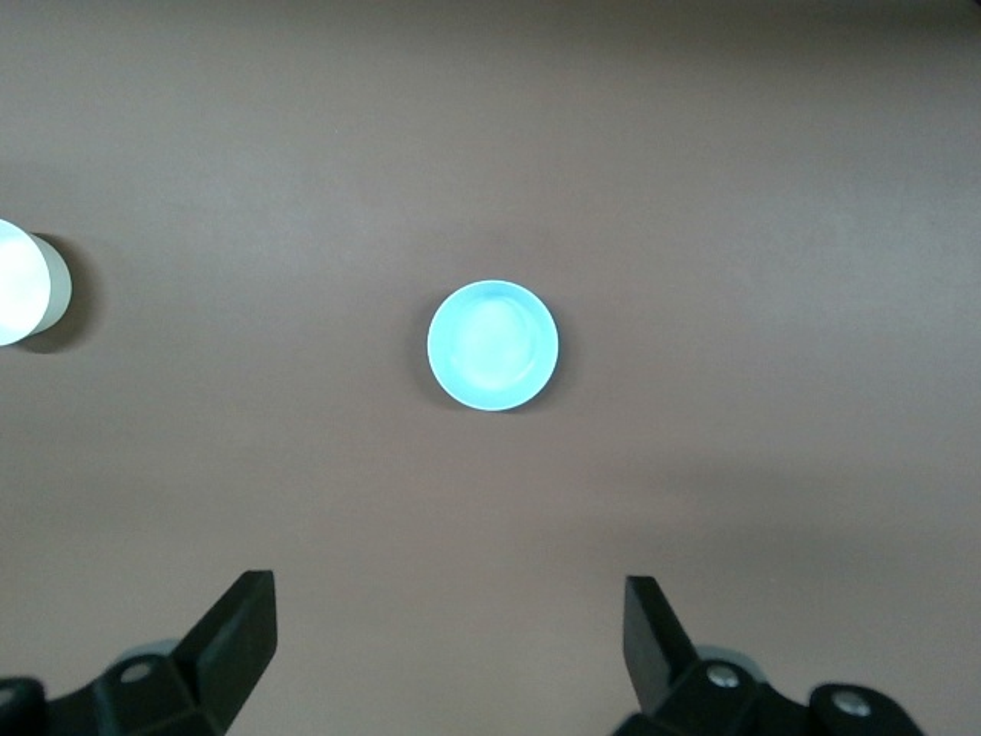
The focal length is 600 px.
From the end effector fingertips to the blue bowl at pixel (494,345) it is 17 in.
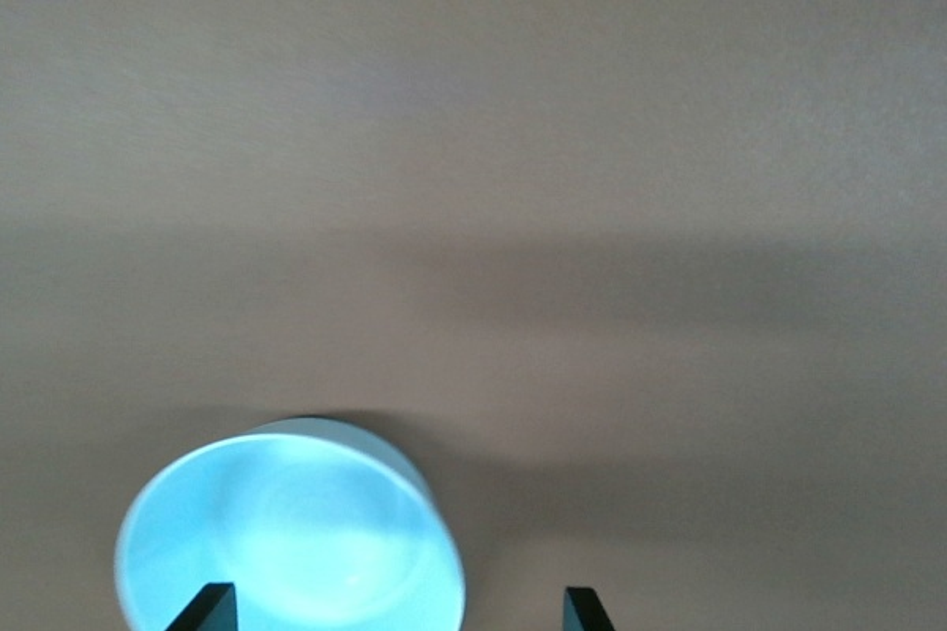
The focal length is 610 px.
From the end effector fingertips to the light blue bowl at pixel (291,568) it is 4 in.
